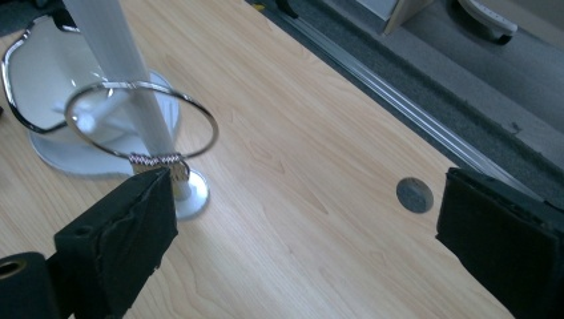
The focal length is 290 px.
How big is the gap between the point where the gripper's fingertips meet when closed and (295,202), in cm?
23.7

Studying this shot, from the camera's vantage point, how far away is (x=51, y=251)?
286 mm

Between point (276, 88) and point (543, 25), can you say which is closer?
point (276, 88)

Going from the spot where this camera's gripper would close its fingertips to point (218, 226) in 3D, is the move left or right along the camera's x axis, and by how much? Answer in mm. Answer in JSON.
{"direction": "left", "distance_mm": 78}

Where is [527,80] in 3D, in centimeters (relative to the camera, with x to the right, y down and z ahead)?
(126.1, -40.4, 147.1)

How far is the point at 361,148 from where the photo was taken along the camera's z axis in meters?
0.40

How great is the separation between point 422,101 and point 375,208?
1.13 meters

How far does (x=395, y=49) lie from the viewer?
1452 mm

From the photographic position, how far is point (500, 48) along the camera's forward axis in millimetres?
1572

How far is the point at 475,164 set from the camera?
1.17 m

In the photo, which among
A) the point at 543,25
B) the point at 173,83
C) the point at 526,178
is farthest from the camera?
the point at 526,178

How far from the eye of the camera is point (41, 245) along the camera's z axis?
288 mm

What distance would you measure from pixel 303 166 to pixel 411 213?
0.478 ft

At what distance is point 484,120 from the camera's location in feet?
4.27

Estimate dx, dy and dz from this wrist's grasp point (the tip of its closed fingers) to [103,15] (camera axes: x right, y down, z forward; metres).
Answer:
(-0.083, -0.067, 0.007)

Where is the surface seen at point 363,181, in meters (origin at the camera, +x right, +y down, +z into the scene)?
(0.105, 0.029, 0.370)

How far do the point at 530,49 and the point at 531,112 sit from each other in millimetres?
493

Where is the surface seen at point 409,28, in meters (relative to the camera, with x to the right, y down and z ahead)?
(0.689, -0.706, 1.552)

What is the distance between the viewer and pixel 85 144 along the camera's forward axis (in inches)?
12.26

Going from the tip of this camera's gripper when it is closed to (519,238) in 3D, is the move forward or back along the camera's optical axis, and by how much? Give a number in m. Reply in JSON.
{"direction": "back", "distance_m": 0.048}

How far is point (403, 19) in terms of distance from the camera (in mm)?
1531

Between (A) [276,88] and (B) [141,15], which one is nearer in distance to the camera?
(A) [276,88]

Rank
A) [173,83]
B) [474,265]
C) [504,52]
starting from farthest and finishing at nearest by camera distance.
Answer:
1. [504,52]
2. [173,83]
3. [474,265]

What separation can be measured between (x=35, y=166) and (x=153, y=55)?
0.696 feet

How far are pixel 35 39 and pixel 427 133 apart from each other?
1.27 metres

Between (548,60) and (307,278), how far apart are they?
2.03 meters

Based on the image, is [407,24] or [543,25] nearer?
[543,25]
